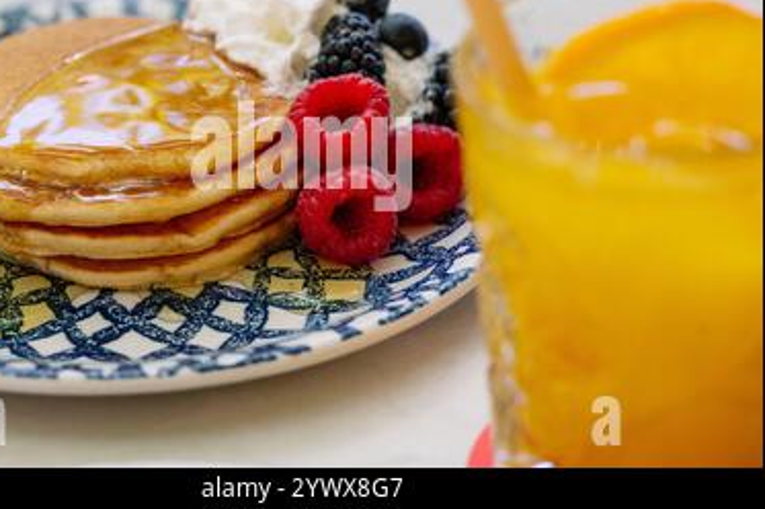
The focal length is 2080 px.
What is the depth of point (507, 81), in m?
0.439
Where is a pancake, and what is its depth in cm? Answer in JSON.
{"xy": [99, 101], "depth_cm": 58.5}
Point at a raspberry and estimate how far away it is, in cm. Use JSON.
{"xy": [343, 109], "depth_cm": 57.4}
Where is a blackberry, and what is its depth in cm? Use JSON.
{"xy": [349, 50], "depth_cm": 59.2}
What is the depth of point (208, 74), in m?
0.605
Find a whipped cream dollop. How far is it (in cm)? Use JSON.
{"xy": [267, 7], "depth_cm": 62.4}
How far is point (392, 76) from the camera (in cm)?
61.0
